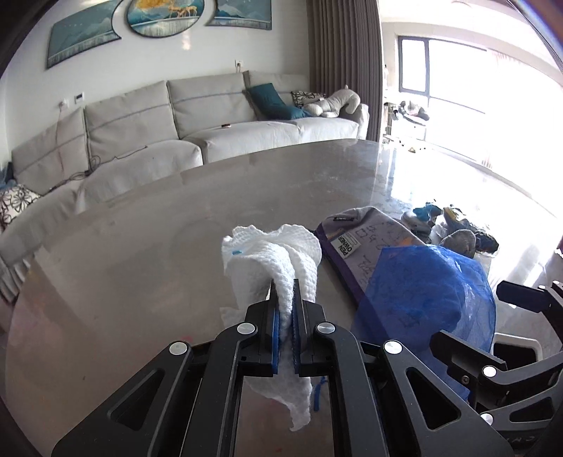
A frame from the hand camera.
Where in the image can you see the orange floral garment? There isn't an orange floral garment in this view.
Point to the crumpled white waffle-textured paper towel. (277, 266)
